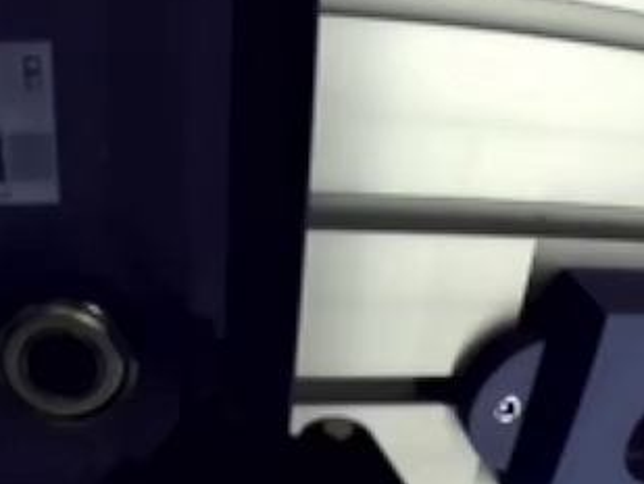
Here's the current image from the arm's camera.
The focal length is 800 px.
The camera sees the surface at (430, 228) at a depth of 19.3 centimetres.
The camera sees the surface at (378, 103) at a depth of 17.6 centimetres.
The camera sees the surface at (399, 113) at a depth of 17.7 centimetres.
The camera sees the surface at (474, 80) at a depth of 17.7 centimetres.
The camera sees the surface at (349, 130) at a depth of 17.7 centimetres.
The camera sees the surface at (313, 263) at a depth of 18.9 centimetres.
